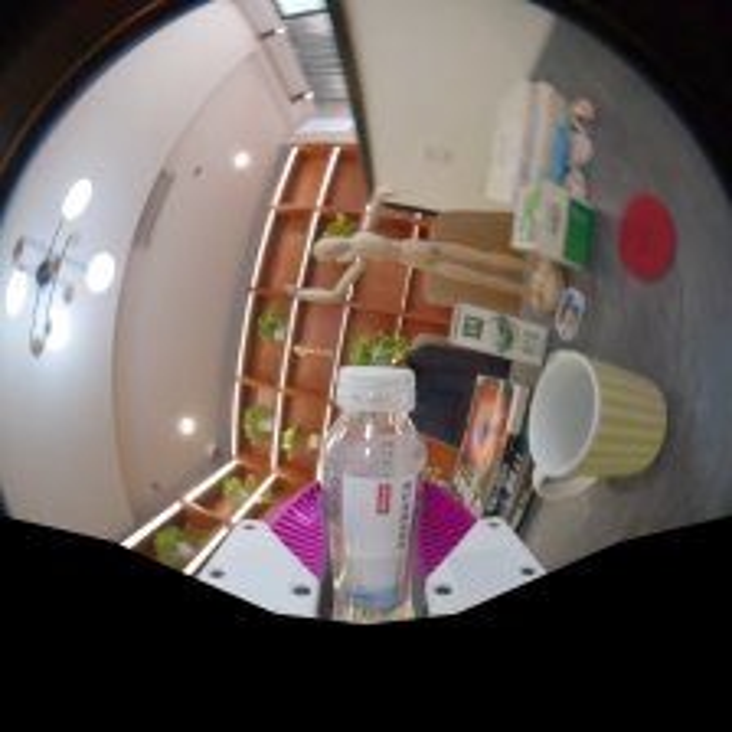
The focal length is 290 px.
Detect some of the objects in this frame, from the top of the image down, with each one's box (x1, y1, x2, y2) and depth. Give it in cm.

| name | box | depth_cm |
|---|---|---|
| green and white box | [513, 180, 591, 268] | 23.0 |
| wooden mannequin figure | [284, 186, 562, 314] | 32.8 |
| green potted plant | [324, 212, 359, 239] | 209.8 |
| green and white box | [448, 304, 549, 366] | 33.0 |
| green potted plant | [258, 307, 288, 343] | 232.6 |
| green potted plant | [350, 330, 408, 366] | 224.6 |
| book | [451, 376, 529, 523] | 32.8 |
| green potted plant | [245, 405, 271, 444] | 238.9 |
| green potted plant | [281, 425, 320, 461] | 241.7 |
| green potted plant | [222, 474, 255, 507] | 205.9 |
| green potted plant | [154, 523, 209, 569] | 117.0 |

